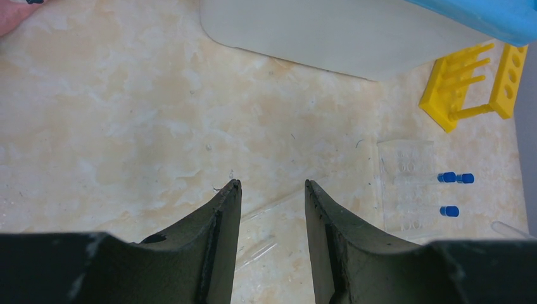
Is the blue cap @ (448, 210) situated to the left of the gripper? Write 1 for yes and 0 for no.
0

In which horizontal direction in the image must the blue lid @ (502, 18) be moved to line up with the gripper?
Left

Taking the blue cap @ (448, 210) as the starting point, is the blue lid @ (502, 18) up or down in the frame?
Up

